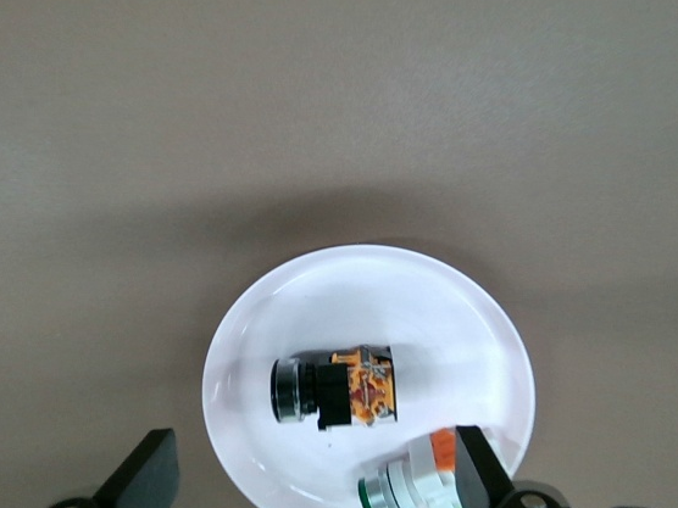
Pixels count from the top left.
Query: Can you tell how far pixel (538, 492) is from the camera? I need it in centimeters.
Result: Depth: 10.4 centimeters.
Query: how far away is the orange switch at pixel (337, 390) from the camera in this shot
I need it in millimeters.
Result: Estimated at 257 millimeters.
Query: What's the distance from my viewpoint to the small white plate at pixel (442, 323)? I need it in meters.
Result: Its depth is about 0.273 meters.
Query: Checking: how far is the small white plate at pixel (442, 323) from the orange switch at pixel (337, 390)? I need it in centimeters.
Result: It's about 7.2 centimeters.
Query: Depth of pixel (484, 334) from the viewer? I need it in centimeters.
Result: 27.1 centimeters from the camera.
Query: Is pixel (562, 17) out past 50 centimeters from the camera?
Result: No.
